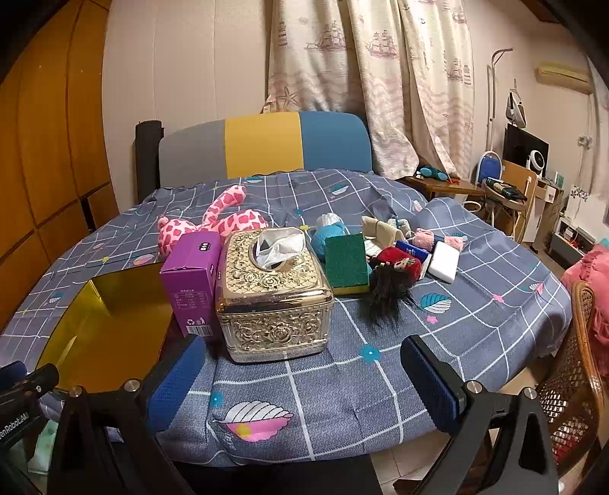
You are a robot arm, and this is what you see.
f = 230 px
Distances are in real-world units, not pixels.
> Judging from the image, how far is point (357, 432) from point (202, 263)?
249 mm
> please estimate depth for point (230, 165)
1023 mm
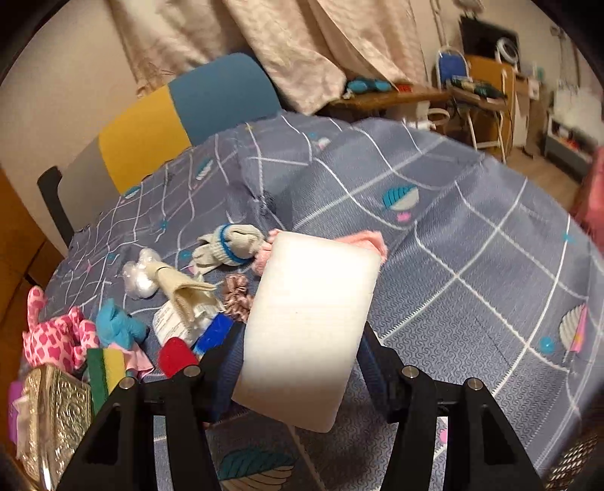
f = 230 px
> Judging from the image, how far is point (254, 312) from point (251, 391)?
38 mm
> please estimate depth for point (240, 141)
482 mm
